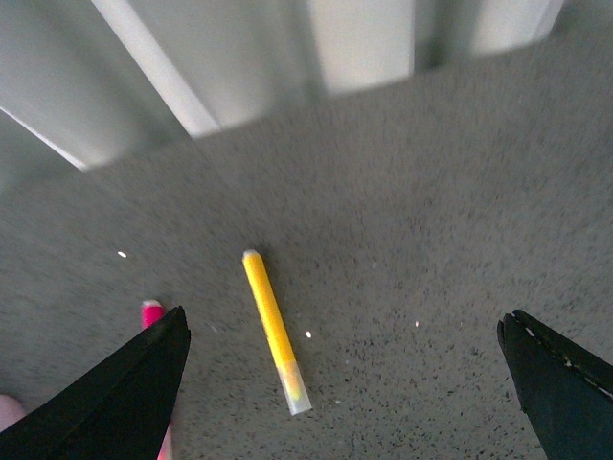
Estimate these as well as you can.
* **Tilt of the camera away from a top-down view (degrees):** 27
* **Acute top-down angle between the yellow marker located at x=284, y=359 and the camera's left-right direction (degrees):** 71
